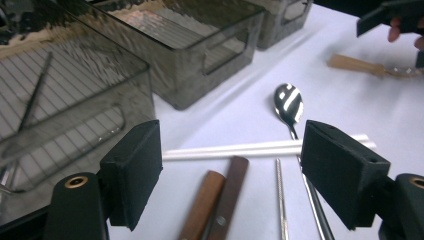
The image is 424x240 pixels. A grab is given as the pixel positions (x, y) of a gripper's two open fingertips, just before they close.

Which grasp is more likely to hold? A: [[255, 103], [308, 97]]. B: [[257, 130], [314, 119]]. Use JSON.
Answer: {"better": "A", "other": "slips"}

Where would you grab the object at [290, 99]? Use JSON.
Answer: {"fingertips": [[264, 107], [308, 106]]}

